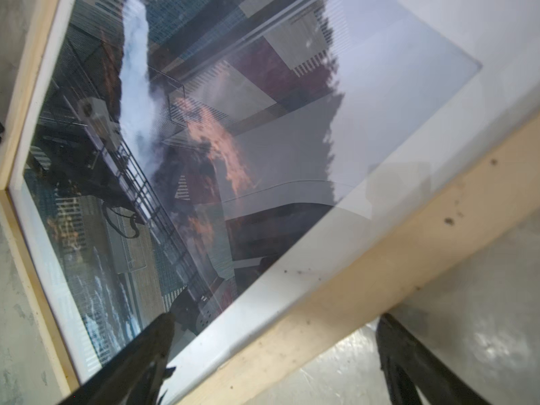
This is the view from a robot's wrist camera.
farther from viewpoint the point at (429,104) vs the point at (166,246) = the point at (166,246)
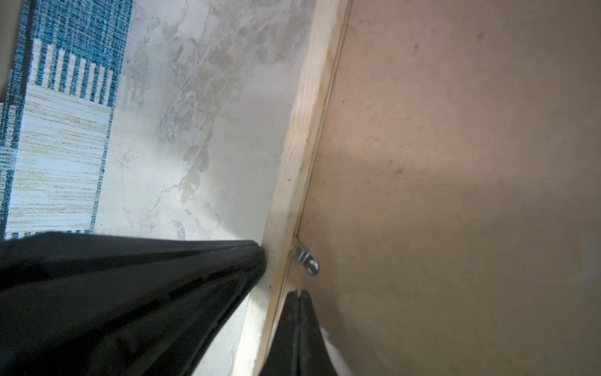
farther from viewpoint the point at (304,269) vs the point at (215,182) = the point at (215,182)
